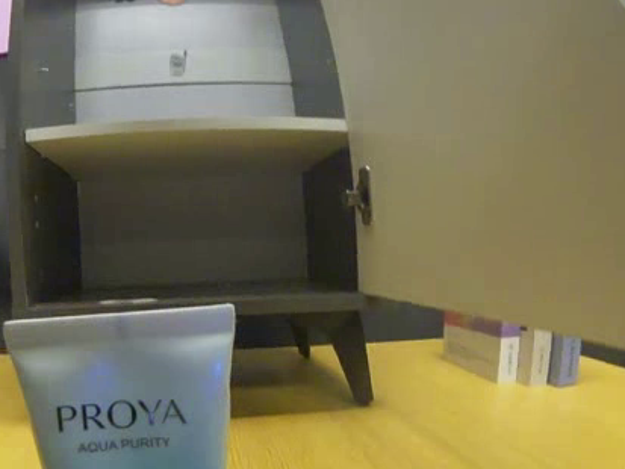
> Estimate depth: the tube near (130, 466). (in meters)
0.081 m
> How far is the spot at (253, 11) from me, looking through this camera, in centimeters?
78.9 cm
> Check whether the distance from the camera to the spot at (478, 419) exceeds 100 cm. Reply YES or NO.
NO
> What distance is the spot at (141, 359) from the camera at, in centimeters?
8.4 cm
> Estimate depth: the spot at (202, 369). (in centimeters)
8.8 cm
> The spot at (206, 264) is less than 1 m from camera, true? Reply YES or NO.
YES
